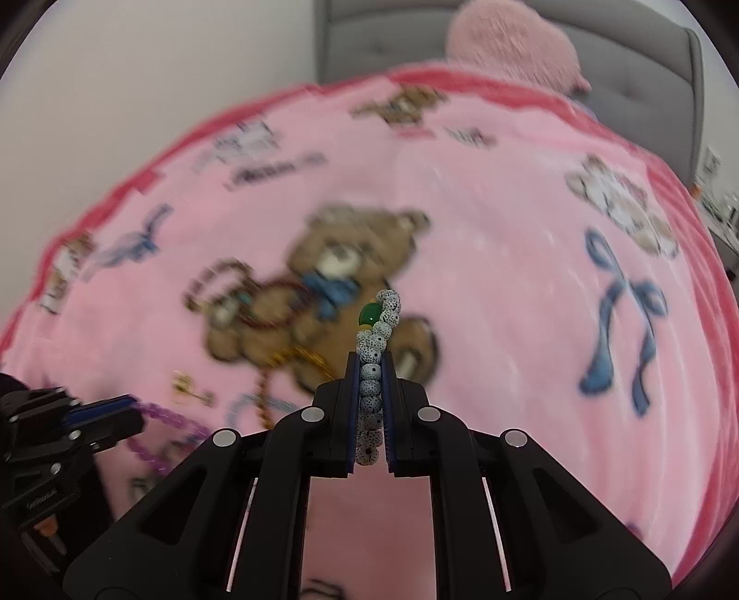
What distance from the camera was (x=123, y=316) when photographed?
24.0cm

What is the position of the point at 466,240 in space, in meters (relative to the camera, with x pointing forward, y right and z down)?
(0.257, 0.095, -0.049)

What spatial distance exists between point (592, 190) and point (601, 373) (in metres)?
0.290

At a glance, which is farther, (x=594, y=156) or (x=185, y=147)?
(x=185, y=147)

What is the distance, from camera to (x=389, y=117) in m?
0.505

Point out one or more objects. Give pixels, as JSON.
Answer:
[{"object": "speckled white bracelet", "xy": [377, 341]}]

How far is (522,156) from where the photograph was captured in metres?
0.361

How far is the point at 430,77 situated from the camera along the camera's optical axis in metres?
0.564

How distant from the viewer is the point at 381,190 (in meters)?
0.335

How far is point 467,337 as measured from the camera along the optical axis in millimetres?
190

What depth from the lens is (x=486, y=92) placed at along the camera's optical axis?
51.6 centimetres

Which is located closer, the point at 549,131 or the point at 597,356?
the point at 597,356

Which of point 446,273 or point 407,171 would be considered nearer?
point 446,273

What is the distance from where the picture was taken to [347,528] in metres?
0.118

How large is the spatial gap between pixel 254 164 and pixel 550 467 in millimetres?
513

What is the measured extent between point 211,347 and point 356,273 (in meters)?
0.140

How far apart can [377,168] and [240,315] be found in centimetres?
26.9

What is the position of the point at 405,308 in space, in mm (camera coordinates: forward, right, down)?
(214, 29, 12)
